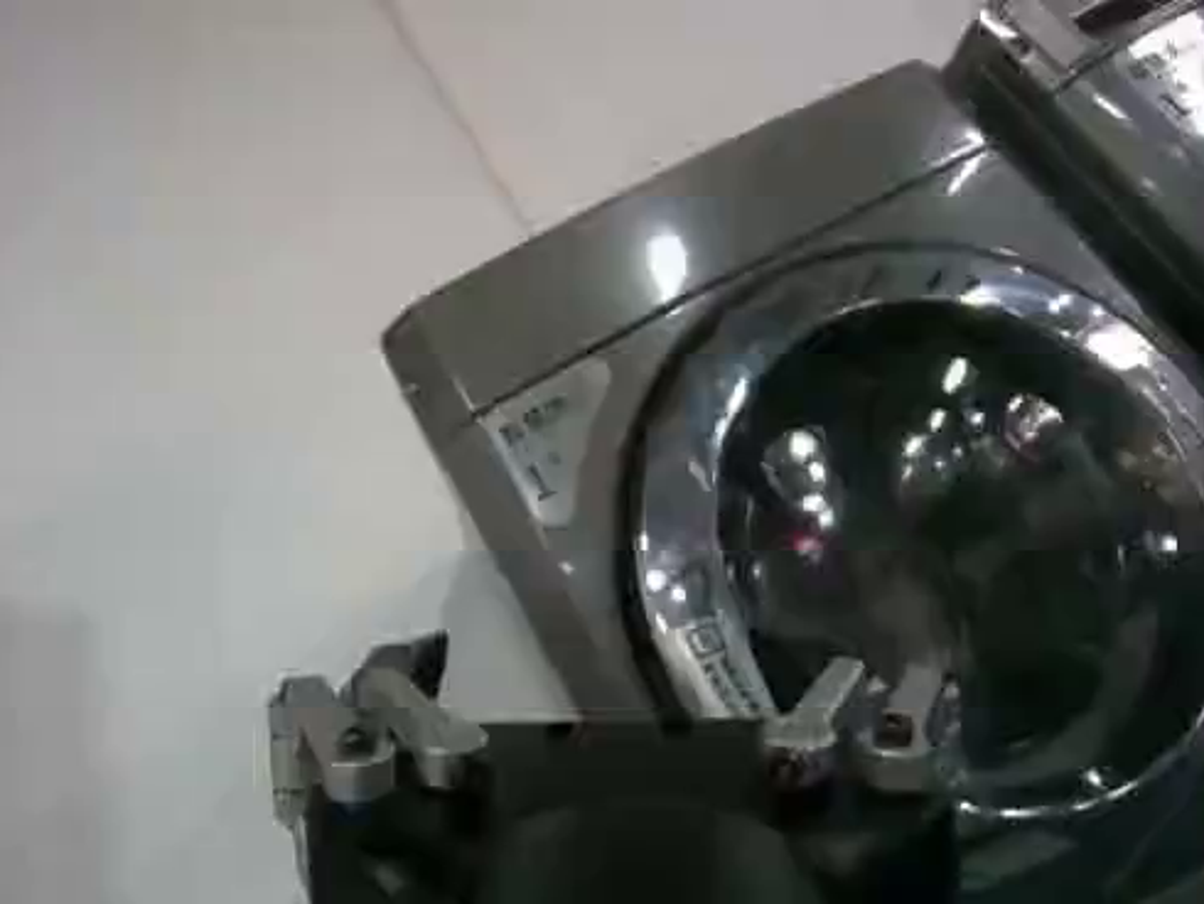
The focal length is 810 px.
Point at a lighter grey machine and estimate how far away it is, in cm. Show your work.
Position in the image: (826, 428)
Endpoints: (587, 708), (1195, 365)
Apparent span = √((1195 − 587)² + (708 − 365)²) = 698 px
Actual span ≈ 62.7 cm
Depth = focal length × actual span ÷ apparent span = 810 × 62.7 ÷ 698 = 72.8 cm
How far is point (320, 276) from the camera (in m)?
1.58
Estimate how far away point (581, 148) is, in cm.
170.0
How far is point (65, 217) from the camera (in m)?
1.60
